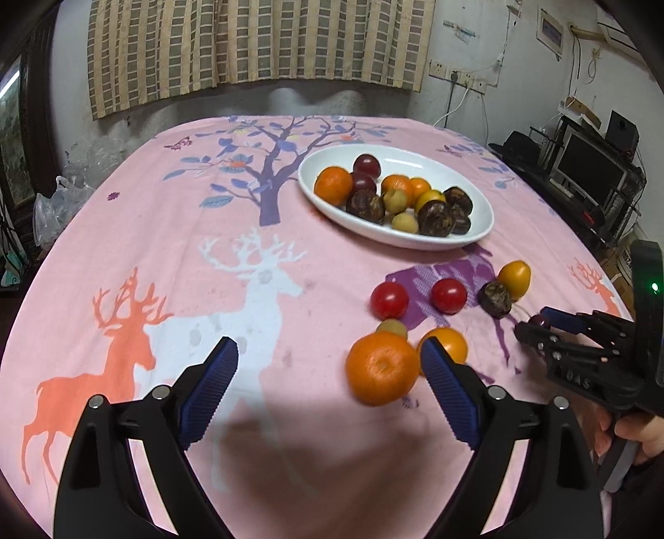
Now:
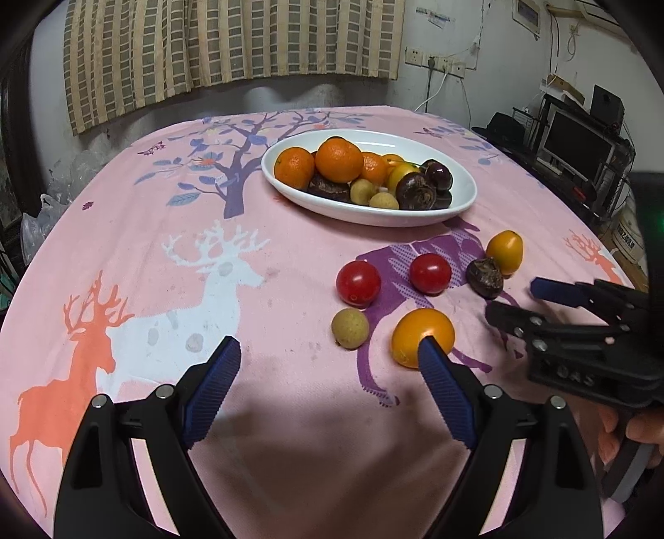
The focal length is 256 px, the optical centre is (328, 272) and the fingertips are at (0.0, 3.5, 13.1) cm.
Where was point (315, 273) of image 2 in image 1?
[349, 287]
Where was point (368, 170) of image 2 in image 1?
[397, 192]
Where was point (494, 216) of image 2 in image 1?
[506, 242]
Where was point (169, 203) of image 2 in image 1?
[202, 204]
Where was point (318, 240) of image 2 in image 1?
[352, 256]
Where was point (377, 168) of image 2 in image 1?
[406, 191]
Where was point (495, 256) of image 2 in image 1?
[505, 283]
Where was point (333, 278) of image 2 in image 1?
[367, 294]
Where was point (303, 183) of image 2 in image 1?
[339, 201]
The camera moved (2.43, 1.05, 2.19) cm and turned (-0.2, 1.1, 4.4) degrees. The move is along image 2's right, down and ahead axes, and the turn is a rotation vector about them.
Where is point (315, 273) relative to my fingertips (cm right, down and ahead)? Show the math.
In image 1: (349, 287)
Lens distortion: small
With the camera's turn undone = (349, 287) rotated by (0.2, -1.1, -4.4) degrees = (345, 285)
Disparity in x = 345 - 315 = 30 px
Pixels from centre = 345 - 328 = 17 px
Depth = (focal length · move right - pixels from centre · move ahead) / disparity = (256 · 2.43 - 17 · 2.19) / 30 = (622.08 - 37.23) / 30 = 584.85 / 30 = 19.5 cm
Right of the camera = (x - centre x) · depth / focal length = (315 - 328) · 19.5 / 256 = -1.0 cm
Down from the camera = (y - centre y) · depth / focal length = (273 - 272) · 19.5 / 256 = 0.1 cm
Offset = (right, down, depth) - fingertips = (-1.0, 0.1, 19.5) - (0.0, 3.5, 13.1) = (-1.0, -3.4, 6.4) cm
If I closed now, would that point be between the fingertips? no
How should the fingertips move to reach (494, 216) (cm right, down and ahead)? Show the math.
In image 1: (506, 242)
Lens distortion: too large to triangulate
Estimated depth ≈ 25.5 cm
Right of the camera ≈ 19.9 cm
Down from the camera ≈ -6.8 cm
Offset = (right, down, depth) - fingertips = (19.9, -6.8, 25.5) - (0.0, 3.5, 13.1) = (19.9, -10.3, 12.4) cm
If I closed now, would that point be between the fingertips? no
